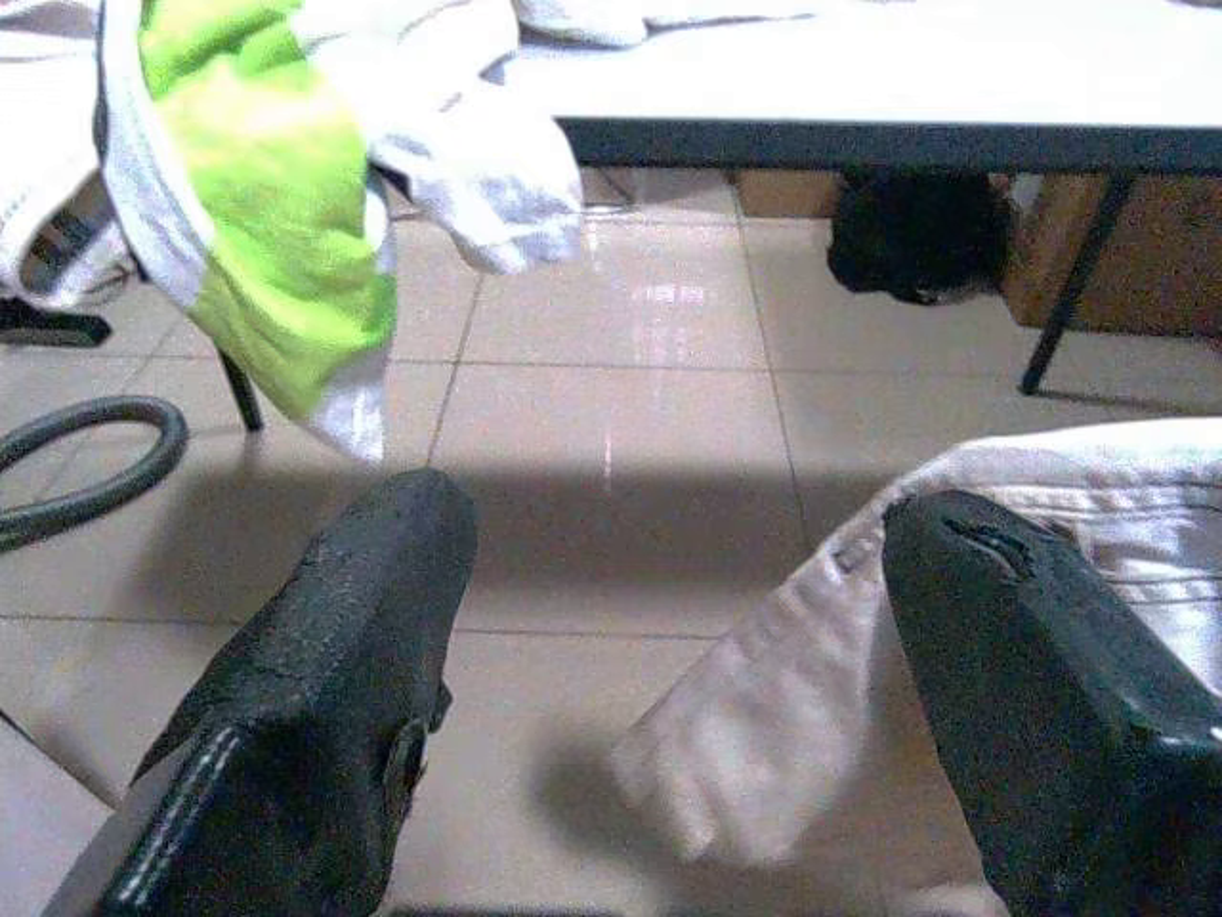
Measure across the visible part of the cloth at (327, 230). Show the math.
True size ≈ 16.3 cm
Endpoints: (125, 230), (577, 230)
Size in pixels = 577 − 125 = 452 px
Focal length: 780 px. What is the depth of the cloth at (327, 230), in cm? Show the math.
Distance = focal length × true size ÷ size in pixels = 780 × 16.3 ÷ 452 = 28.1 cm
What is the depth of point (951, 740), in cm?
8.7
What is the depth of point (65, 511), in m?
1.058
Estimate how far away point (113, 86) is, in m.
0.255
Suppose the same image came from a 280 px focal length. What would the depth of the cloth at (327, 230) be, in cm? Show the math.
Distance = focal length × true size ÷ size in pixels = 280 × 16.3 ÷ 452 = 10.1 cm
